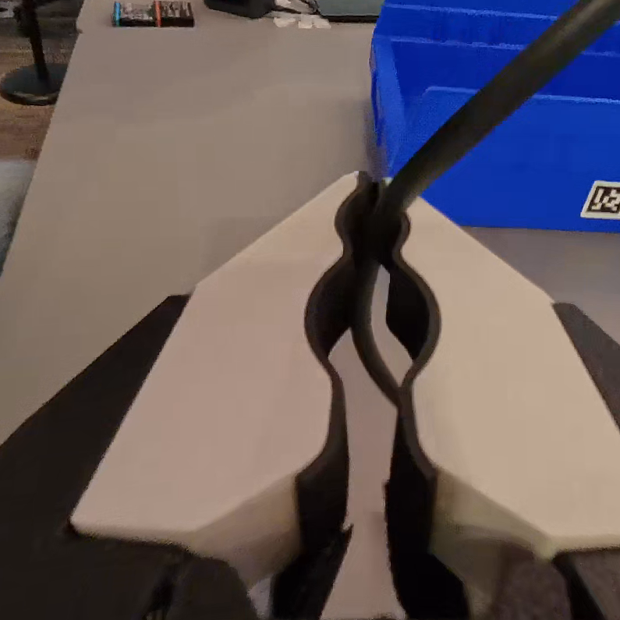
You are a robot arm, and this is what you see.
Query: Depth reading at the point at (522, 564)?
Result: Roughly 6.2 centimetres from the viewpoint.
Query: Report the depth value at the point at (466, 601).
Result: Depth: 24.2 centimetres.
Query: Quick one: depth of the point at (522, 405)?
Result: Its depth is about 7.7 centimetres.
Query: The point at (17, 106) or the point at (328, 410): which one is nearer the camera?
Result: Going with the point at (328, 410).
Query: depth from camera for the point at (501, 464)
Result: It's about 7.1 centimetres away.
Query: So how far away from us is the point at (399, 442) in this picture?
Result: Approximately 8.1 centimetres.
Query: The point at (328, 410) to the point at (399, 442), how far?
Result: Around 1.0 centimetres.
